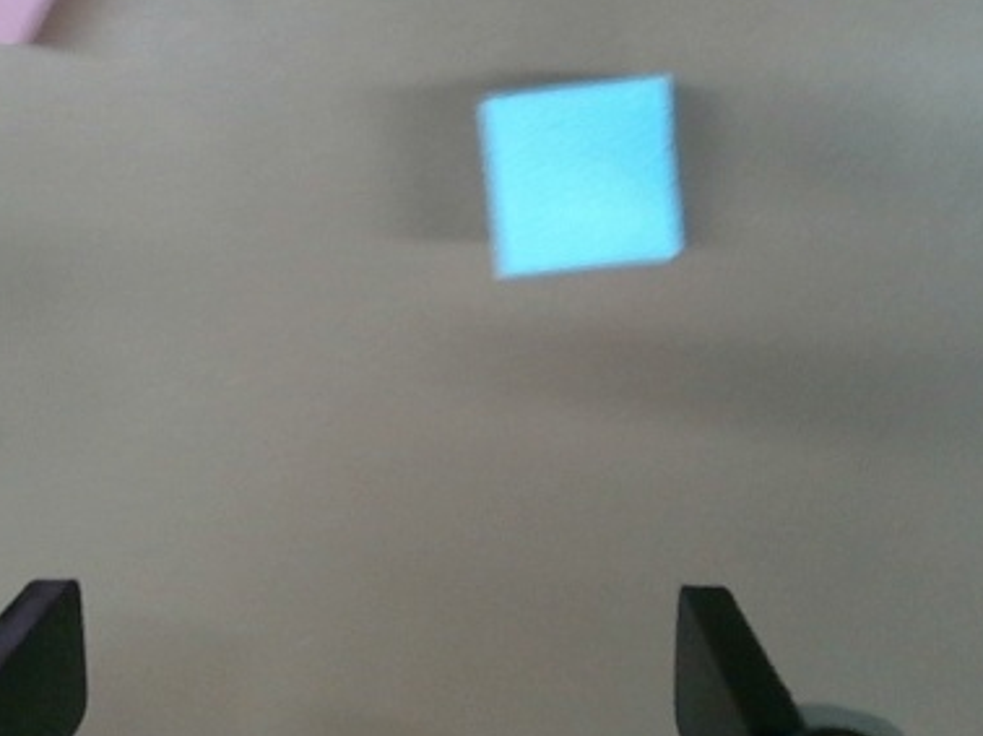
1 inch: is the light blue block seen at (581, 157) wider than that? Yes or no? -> Yes.
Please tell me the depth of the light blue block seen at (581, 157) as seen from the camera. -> 13 inches.
